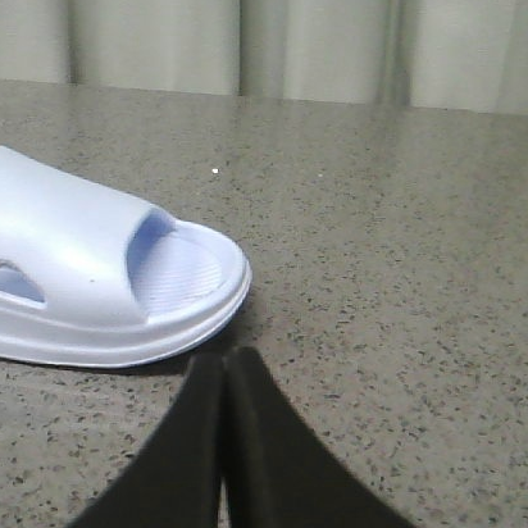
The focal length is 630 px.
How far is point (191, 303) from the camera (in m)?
0.24
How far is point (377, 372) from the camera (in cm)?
24.7
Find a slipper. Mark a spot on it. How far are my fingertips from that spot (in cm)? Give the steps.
Where the fingertips would meet: at (230, 398), depth ≈ 11.7 cm
Slipper: at (21, 260), depth ≈ 23.2 cm
Forward = object depth - fingertip depth = 23.2 - 11.7 = 11.5 cm
Right of the fingertips ≈ -7.6 cm
Down from the fingertips ≈ -2.0 cm
Straight-line distance = √(forward² + right² + down²) = √(11.5² + (-7.6)² + (-2.0)²) = 13.9 cm
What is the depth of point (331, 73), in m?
0.61
